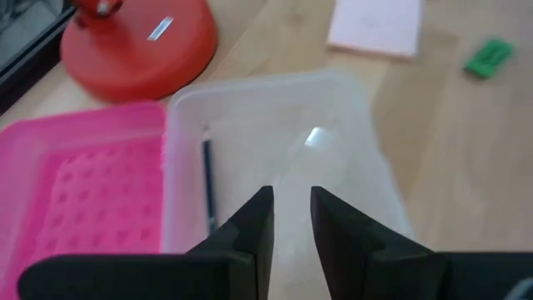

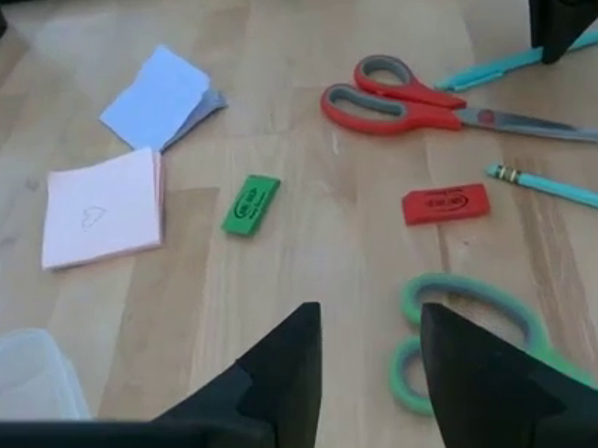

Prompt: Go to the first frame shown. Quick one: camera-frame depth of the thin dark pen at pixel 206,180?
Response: 194 millimeters

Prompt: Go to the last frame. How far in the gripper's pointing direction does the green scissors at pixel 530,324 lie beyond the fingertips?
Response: 108 millimeters

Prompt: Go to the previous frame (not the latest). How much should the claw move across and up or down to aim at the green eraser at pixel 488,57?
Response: 170 millimeters right, 53 millimeters up

